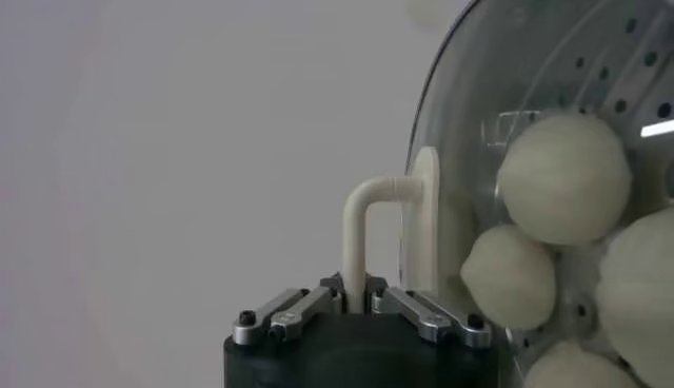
Let me know the depth of point <144, 290>. No need to be exact.
469 mm
Let me know the depth of point <135, 337>. No need to be exact.
462 mm
Let me know the depth of point <569, 268>. No need to be exact.
220 mm
Let me know the depth of point <134, 105>. No need to be exact.
495 mm
Let me know the depth of point <246, 121>. No need to be exact.
501 mm
